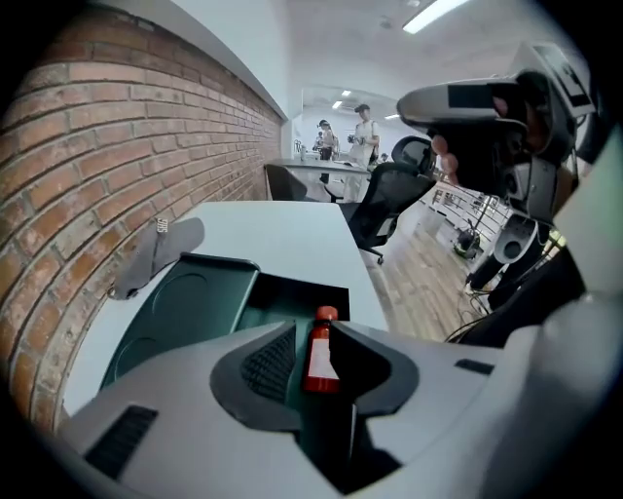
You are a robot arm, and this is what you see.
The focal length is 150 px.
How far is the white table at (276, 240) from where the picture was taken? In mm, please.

It's roughly 377 millimetres from the lens.

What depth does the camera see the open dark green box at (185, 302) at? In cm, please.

Close to 14.6 centimetres.

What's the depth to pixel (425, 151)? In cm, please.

The depth is 55.2 centimetres.

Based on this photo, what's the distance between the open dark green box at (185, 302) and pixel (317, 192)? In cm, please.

That's roughly 355.8 centimetres.

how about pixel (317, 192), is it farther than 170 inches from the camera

No.

